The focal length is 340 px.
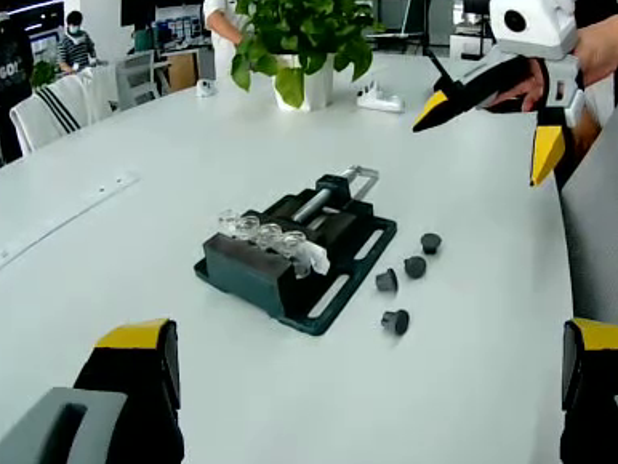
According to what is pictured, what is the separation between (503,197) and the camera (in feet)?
1.01

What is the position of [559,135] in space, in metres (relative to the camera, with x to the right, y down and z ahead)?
(0.190, -0.069, 0.196)

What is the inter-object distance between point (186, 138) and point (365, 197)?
38.7 cm

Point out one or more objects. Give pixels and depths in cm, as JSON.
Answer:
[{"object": "vise", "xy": [255, 271], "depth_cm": 21.0}, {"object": "stoppers", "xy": [394, 322], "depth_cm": 19.3}]

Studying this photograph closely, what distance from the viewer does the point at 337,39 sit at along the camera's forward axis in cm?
53.8

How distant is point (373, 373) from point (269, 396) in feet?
0.20

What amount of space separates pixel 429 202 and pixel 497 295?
0.442 ft

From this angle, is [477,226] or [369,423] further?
[477,226]

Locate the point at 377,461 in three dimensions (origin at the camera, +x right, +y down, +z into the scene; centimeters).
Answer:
(2.7, 11.4, 13.3)

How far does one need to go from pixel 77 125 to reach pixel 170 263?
77.8cm

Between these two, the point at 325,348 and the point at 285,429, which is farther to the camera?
the point at 325,348

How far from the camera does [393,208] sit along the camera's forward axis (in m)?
0.32

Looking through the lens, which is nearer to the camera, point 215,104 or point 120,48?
point 215,104

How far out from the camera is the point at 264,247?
0.735 ft

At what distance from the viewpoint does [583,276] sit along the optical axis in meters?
0.22

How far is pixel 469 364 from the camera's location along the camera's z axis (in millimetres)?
170

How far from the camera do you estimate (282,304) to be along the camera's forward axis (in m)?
0.21

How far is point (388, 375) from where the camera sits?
0.576ft
